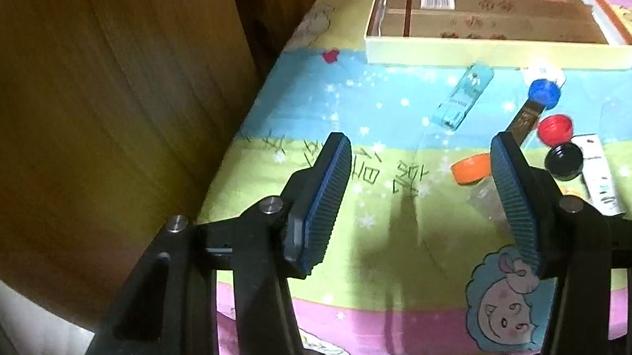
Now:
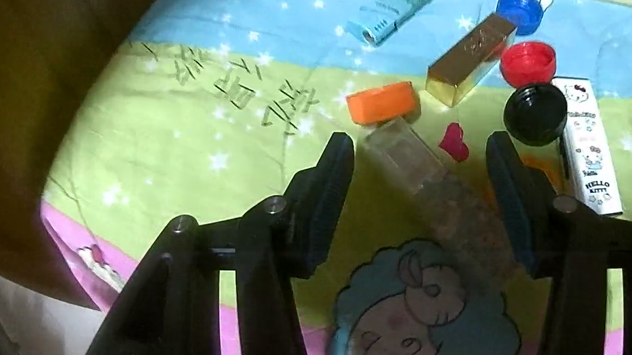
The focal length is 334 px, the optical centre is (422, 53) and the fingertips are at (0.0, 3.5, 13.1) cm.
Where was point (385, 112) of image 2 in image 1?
[478, 174]
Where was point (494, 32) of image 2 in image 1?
[532, 112]
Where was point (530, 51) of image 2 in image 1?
[555, 121]
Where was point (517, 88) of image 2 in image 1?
[551, 147]
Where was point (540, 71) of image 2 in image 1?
[564, 134]
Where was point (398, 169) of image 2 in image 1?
[492, 207]
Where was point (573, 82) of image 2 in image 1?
[585, 137]
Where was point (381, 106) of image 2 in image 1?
[475, 171]
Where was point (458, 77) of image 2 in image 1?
[515, 145]
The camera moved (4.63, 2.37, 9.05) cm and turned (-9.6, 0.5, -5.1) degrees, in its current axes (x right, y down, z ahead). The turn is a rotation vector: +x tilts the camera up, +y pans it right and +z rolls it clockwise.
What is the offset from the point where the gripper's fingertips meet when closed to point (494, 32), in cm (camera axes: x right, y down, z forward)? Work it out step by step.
In image 1: (532, 112)
Lens distortion: too large to triangulate
Estimated depth ≈ 18.0 cm
Right of the camera = (x − centre x) × depth / focal length = (494 − 422) × 18.0 / 334 = 3.9 cm
Down from the camera = (y − centre y) × depth / focal length = (32 − 53) × 18.0 / 334 = -1.1 cm
From the fingertips = (right, down, depth) − fingertips = (3.9, -1.1, 18.0) − (0.0, 3.5, 13.1) = (3.9, -4.6, 4.9) cm
Would the fingertips close on that exact spot? no
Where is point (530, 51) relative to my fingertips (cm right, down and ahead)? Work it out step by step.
In image 1: (555, 121)
Lens distortion: too large to triangulate
Estimated depth ≈ 17.8 cm
Right of the camera ≈ 6.0 cm
Down from the camera ≈ -0.1 cm
From the fingertips = (right, down, depth) − fingertips = (6.0, -0.1, 17.8) − (0.0, 3.5, 13.1) = (6.0, -3.6, 4.7) cm
Would the fingertips close on that exact spot? no
